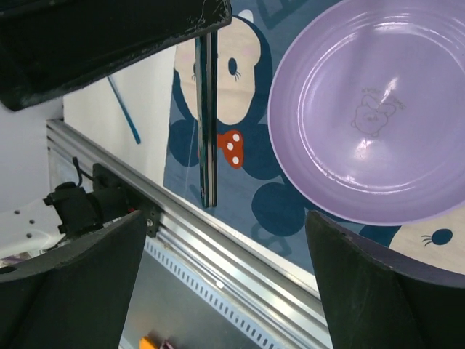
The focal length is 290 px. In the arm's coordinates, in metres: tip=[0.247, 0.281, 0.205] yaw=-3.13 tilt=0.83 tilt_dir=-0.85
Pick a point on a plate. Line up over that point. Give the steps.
Plate: at (378, 131)
Spot straight below the gripper: (331, 156)
Gap right in the image ≈ 0.040 m
Gap up in the image ≈ 0.031 m
Image right, in the arm's axes = (cos(yaw), sin(yaw)) = (cos(-3.13), sin(-3.13)) = (-1.000, -0.012)
Image up, in the arm's axes = (-sin(yaw), cos(yaw)) = (0.012, -1.000)
Move = gap right * image right + gap up * image up = 0.040 * (-1.000, -0.012) + 0.031 * (0.012, -1.000) = (-0.040, -0.031) m
New position = tip + move = (0.247, 0.281) + (-0.040, -0.031) = (0.207, 0.250) m
Distance to move = sqrt((-0.040)^2 + (-0.031)^2) = 0.051 m
Lined up to begin with (within 0.02 m)? 0.051 >= 0.02, so no
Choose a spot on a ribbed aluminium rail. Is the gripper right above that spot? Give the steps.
Ribbed aluminium rail: at (211, 251)
Spot straight below the gripper: (331, 156)
Gap right in the image ≈ -0.176 m
Gap up in the image ≈ -0.178 m
Image right, in the arm's axes = (cos(yaw), sin(yaw)) = (cos(-3.13), sin(-3.13)) = (-1.000, -0.012)
Image up, in the arm's axes = (-sin(yaw), cos(yaw)) = (0.012, -1.000)
Move = gap right * image right + gap up * image up = -0.176 * (-1.000, -0.012) + (-0.178) * (0.012, -1.000) = (0.174, 0.180) m
New position = tip + move = (0.247, 0.281) + (0.174, 0.180) = (0.421, 0.461) m
Distance to move = sqrt(0.174^2 + 0.180^2) = 0.250 m
Lined up (within 0.02 m)? 0.250 >= 0.02, so no
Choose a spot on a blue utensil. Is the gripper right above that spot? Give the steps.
Blue utensil: at (123, 109)
Spot straight below the gripper: (331, 156)
Gap right in the image ≈ -0.359 m
Gap up in the image ≈ 0.036 m
Image right, in the arm's axes = (cos(yaw), sin(yaw)) = (cos(-3.13), sin(-3.13)) = (-1.000, -0.012)
Image up, in the arm's axes = (-sin(yaw), cos(yaw)) = (0.012, -1.000)
Move = gap right * image right + gap up * image up = -0.359 * (-1.000, -0.012) + 0.036 * (0.012, -1.000) = (0.359, -0.032) m
New position = tip + move = (0.247, 0.281) + (0.359, -0.032) = (0.606, 0.249) m
Distance to move = sqrt(0.359^2 + (-0.032)^2) = 0.360 m
Lined up (within 0.02 m)? 0.360 >= 0.02, so no
